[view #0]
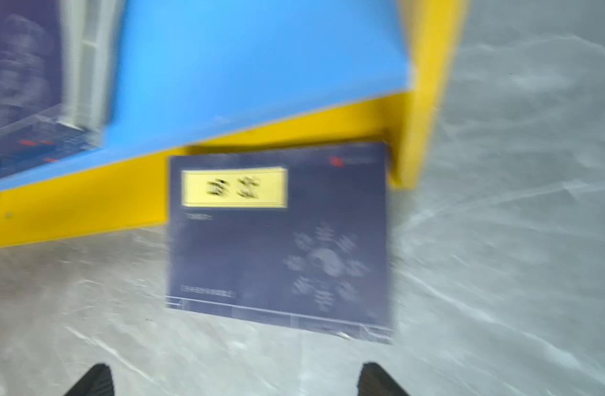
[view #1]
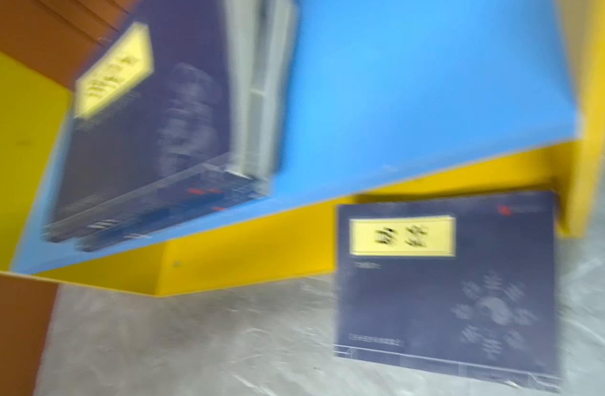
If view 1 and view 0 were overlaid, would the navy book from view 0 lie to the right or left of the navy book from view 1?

left

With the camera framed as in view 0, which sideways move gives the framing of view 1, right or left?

left

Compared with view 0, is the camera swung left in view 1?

yes

